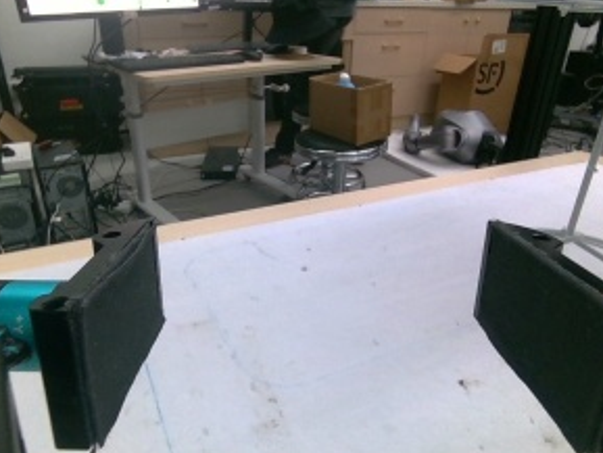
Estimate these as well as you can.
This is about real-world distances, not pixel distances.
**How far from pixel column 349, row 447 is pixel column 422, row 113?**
Straight line: 329.6 centimetres.

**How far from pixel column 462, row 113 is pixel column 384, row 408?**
Straight line: 250.2 centimetres.

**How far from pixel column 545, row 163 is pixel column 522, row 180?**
Straight line: 10.9 centimetres.

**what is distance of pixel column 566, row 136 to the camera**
Pixel column 566, row 136 sits about 328.9 centimetres away.

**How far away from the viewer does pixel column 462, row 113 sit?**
Estimated at 251.0 centimetres.

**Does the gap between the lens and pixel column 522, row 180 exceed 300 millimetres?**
Yes.

